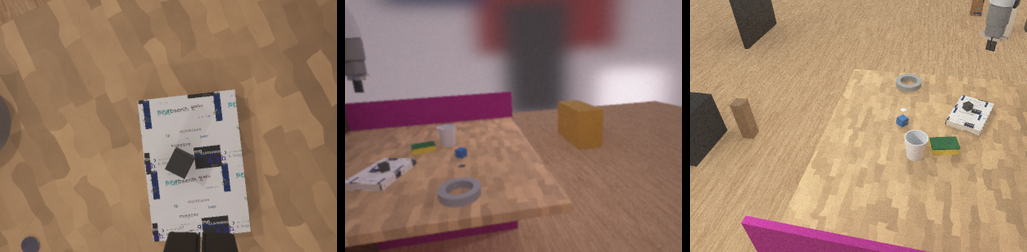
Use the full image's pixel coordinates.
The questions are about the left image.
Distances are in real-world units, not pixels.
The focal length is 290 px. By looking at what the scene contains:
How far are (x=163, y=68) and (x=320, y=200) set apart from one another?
28.7 cm

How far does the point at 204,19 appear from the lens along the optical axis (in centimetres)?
39.8

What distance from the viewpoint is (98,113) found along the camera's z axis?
0.421 m

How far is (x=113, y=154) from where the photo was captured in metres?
0.421

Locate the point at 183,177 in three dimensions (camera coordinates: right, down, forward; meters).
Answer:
(0.020, 0.063, 0.359)

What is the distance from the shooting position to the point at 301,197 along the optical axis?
393 mm

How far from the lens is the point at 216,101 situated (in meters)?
0.378

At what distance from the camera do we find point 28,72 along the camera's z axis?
16.91 inches

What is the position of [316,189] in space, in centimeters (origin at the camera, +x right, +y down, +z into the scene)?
(20.6, 8.8, 39.0)

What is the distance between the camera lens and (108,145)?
1.381ft

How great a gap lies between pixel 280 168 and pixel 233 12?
22.8 centimetres

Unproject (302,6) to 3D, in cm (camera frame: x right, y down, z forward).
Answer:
(18.5, -16.6, 38.2)

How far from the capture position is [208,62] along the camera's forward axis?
0.400 meters

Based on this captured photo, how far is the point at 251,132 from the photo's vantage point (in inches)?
15.63
